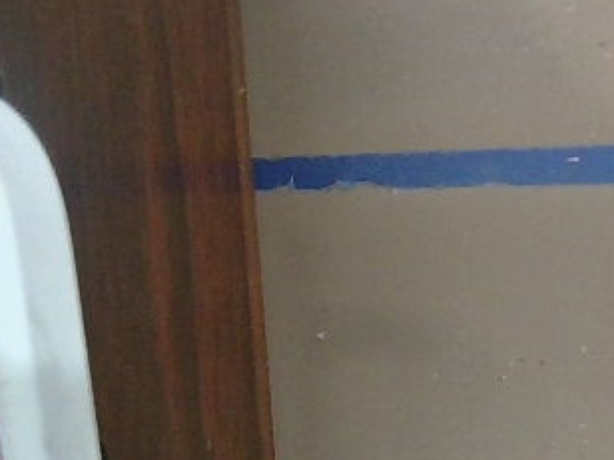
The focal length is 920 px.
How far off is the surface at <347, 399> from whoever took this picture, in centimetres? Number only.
27.6

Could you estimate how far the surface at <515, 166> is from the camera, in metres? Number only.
0.249

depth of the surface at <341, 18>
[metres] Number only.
0.260

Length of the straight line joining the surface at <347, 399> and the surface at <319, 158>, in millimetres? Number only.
73

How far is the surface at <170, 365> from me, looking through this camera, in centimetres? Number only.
22.4

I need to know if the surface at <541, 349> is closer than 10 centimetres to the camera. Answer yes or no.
no

